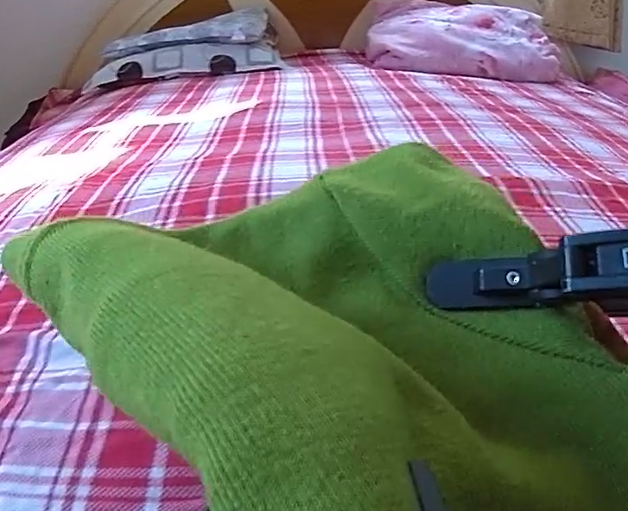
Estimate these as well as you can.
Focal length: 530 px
Query: I need the actual distance from the folded grey patterned cloth @ [206, 32] to the surface at [202, 165], not the on-screen one. Use a full sentence.
Result: The segment joining the folded grey patterned cloth @ [206, 32] and the surface at [202, 165] has a length of 0.97 m.
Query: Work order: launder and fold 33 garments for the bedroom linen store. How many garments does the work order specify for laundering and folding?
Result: 33 garments
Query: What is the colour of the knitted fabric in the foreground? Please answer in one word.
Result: Green
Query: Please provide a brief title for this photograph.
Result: Garment on a Sunlit Bed
Query: Kindly provide the distance between the surface at [468, 35] and the pink pillow @ [460, 41]. Reply in plain English.
Result: Straight-line distance, the surface at [468, 35] to the pink pillow @ [460, 41]: 0.04 m.
Query: Compute the depth of the surface at [205, 330] in camera coordinates. Use a full sentence.
Result: From the viewpoint of this photo, the surface at [205, 330] is 0.12 m away.
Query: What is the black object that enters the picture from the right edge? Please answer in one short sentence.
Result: It is part of a gripper.
